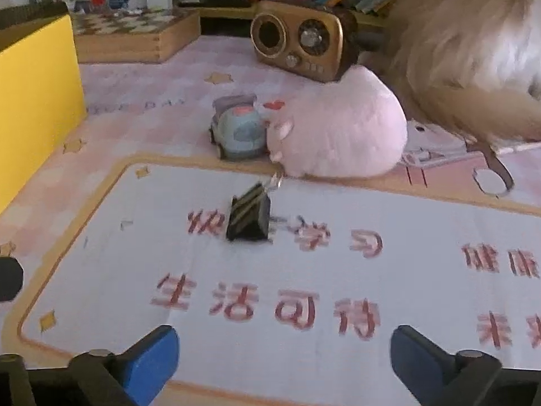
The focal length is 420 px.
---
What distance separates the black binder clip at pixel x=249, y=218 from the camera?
Approx. 27.4 centimeters
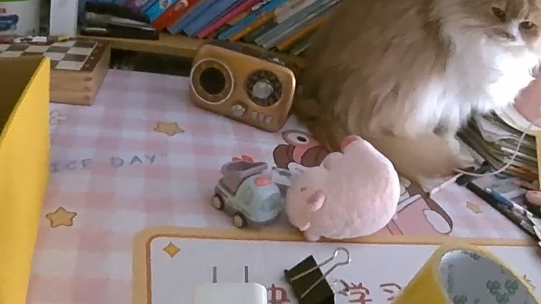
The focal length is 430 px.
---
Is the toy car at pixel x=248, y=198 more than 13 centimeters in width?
No
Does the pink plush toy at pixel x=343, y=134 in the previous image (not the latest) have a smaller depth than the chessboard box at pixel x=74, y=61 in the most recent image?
Yes
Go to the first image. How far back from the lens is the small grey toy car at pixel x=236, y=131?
Approx. 32.8 centimeters
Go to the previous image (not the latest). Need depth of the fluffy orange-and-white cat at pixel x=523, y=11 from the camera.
Approx. 35.3 centimeters
